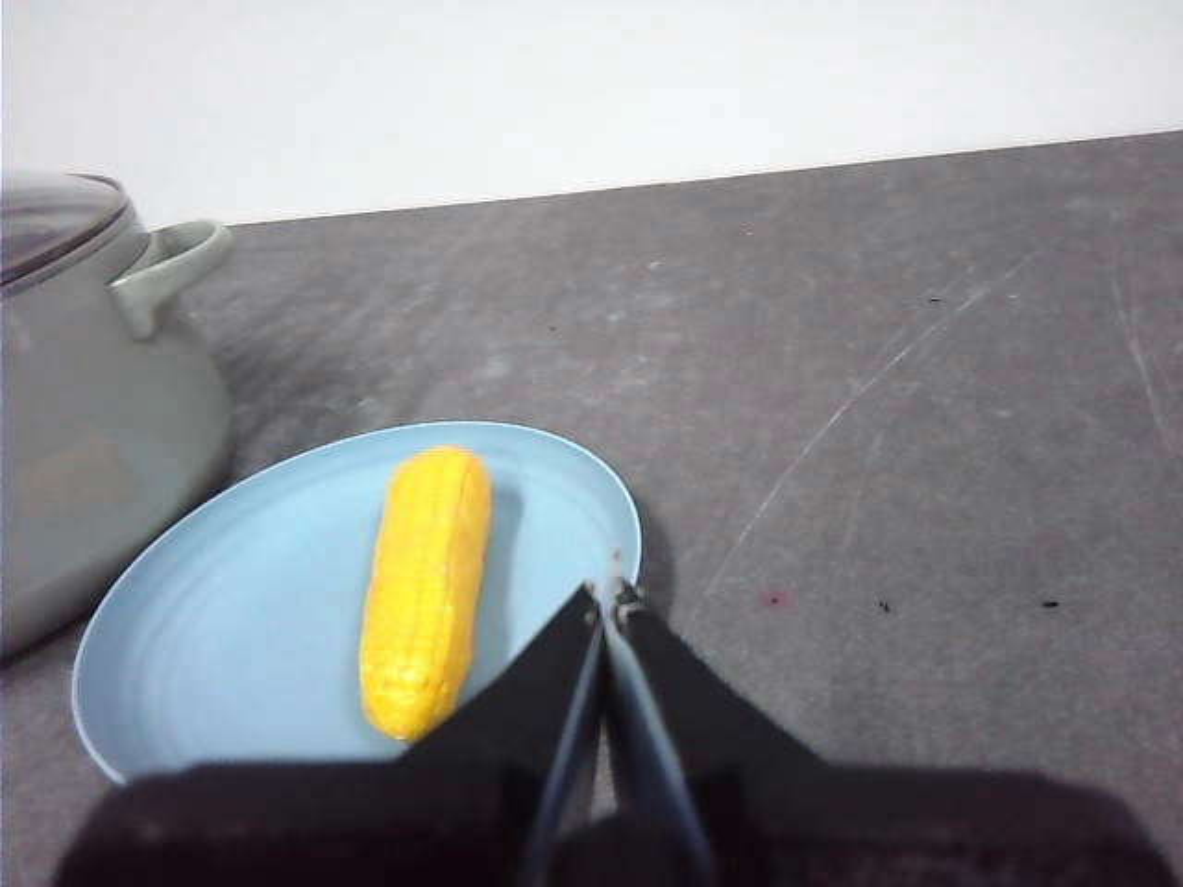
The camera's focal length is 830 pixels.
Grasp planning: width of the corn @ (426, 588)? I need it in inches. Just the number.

1.4

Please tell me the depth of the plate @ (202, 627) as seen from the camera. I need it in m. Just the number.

0.318

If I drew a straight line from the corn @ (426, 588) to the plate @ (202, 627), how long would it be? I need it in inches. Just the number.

4.1

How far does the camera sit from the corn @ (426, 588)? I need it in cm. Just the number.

27.5

